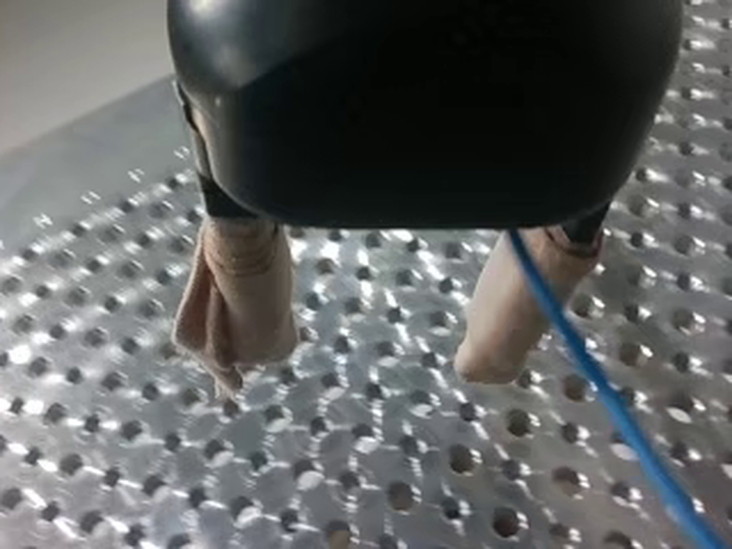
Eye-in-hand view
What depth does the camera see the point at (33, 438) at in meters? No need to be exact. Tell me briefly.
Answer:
The depth is 0.22 meters.
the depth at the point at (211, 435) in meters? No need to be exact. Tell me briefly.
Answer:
Depth: 0.21 meters.
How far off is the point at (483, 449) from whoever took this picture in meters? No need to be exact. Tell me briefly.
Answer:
Depth: 0.20 meters.
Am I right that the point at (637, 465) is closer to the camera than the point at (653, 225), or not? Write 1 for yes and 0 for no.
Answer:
1
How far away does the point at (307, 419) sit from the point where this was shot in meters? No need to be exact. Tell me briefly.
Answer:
Depth: 0.21 meters.
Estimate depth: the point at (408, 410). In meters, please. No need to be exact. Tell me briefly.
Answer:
Depth: 0.20 meters.
